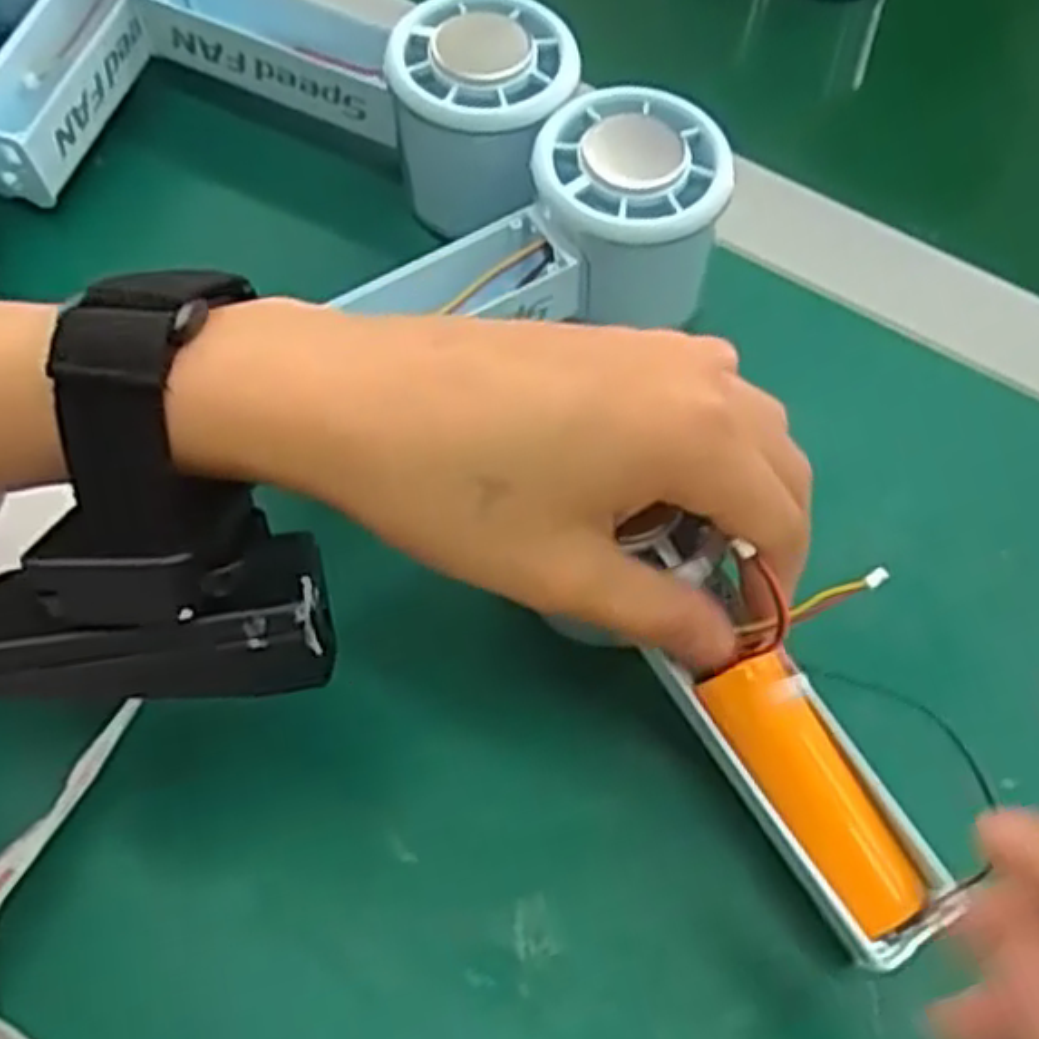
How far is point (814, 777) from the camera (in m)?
0.257
